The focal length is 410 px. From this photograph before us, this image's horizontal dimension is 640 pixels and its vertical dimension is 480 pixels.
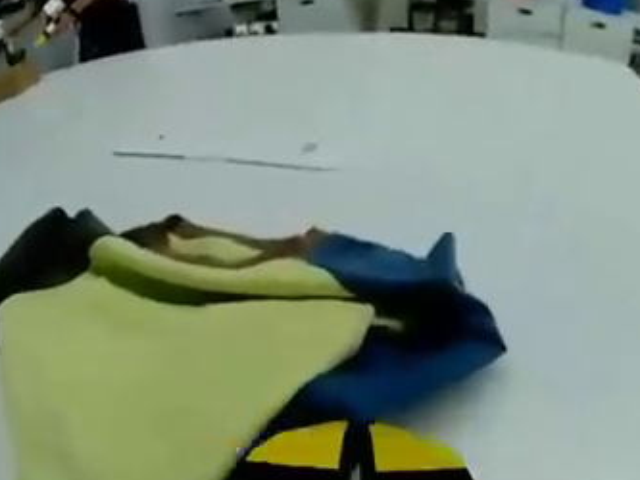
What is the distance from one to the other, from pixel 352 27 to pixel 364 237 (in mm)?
2192

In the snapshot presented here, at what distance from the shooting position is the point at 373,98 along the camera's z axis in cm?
49.2

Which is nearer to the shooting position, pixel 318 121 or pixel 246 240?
pixel 246 240

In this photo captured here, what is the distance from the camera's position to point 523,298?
8.81 inches

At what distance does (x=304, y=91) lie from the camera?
53.7 centimetres

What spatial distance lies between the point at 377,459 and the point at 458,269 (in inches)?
7.19

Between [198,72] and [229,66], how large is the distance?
6.1 cm

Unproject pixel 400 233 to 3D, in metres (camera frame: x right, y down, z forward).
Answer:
(0.057, -0.005, 0.283)

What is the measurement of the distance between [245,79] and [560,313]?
57.6 cm

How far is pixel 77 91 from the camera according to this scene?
0.805 m

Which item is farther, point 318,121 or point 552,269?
point 318,121

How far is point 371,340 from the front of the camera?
0.186 meters

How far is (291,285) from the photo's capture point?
0.223 metres

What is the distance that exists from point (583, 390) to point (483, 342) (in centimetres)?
6.6

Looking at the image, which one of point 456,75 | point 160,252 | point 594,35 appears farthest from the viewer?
point 594,35

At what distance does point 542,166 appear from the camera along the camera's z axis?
33.8 cm

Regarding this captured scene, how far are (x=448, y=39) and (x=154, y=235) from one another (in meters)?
0.731

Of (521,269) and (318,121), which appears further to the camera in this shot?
(318,121)

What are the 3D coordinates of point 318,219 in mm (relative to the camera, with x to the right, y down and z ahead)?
(-1, -15, 305)

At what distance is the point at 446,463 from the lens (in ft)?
0.269

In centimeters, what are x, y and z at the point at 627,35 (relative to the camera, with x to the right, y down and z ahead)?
(155.2, -105.6, 144.4)

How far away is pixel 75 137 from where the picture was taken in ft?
1.759

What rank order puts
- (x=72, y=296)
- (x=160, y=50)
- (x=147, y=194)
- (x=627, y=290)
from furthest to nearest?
(x=160, y=50) > (x=147, y=194) > (x=72, y=296) > (x=627, y=290)
